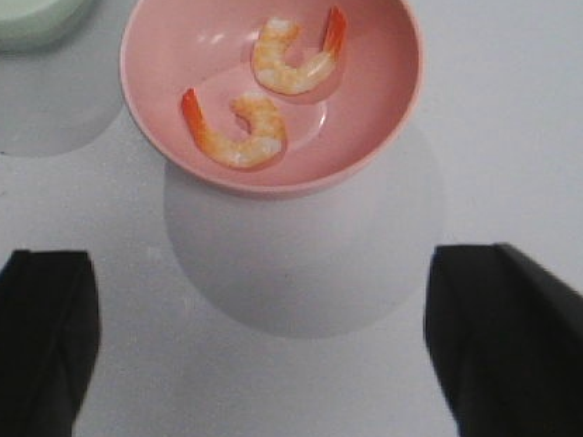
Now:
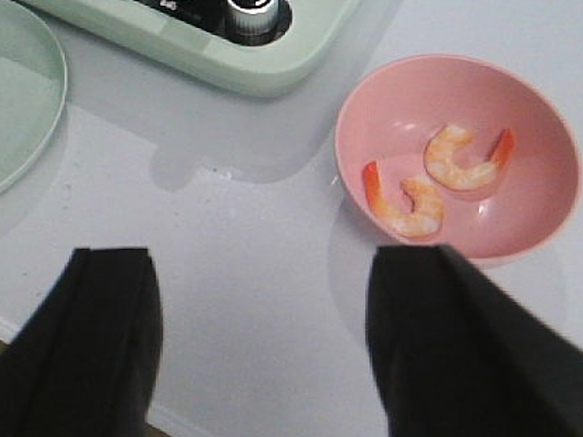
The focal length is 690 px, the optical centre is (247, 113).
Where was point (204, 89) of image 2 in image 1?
out of view
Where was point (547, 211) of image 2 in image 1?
[394, 94]
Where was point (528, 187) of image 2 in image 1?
[371, 69]
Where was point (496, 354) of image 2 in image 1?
on the gripper
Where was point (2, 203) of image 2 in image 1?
out of view
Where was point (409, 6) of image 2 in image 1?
out of view
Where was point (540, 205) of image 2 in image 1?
[386, 88]
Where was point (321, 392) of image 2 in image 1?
[186, 385]
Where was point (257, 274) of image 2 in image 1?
hidden
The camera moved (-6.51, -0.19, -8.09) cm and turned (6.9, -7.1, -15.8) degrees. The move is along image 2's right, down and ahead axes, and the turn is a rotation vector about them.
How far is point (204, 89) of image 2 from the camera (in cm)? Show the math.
Same point in image 1: out of view, so can't triangulate
Estimated depth ≈ 47.7 cm
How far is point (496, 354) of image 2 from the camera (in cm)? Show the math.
Same point in image 1: it moves with the camera, so can't triangulate
Estimated depth ≈ 8.1 cm
